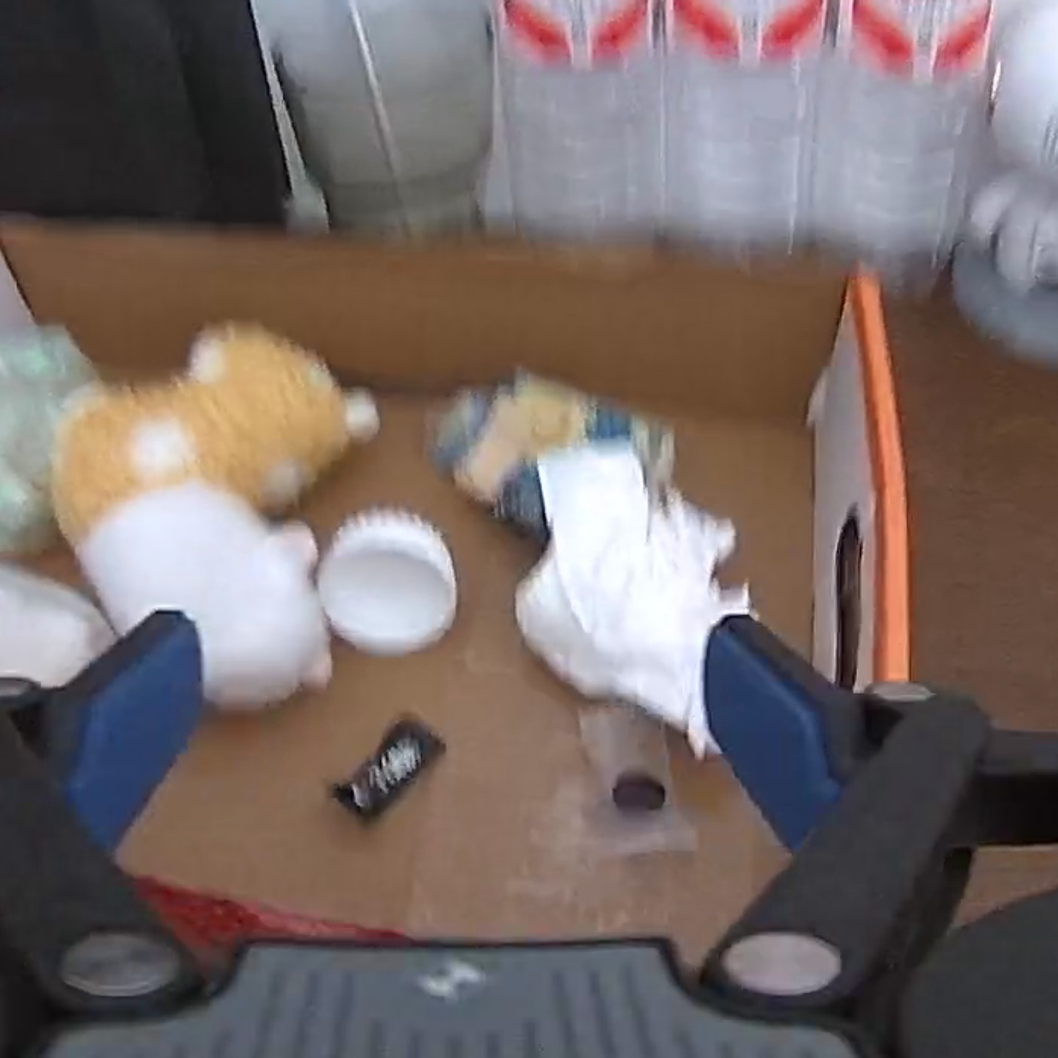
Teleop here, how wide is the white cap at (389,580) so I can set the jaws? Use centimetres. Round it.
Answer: Roughly 4 cm
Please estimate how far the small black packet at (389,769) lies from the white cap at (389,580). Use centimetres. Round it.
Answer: Roughly 6 cm
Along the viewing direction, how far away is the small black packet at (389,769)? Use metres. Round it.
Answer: Roughly 0.30 m
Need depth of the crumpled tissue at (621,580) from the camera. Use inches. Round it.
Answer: Roughly 12 in
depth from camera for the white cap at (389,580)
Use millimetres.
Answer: Roughly 327 mm
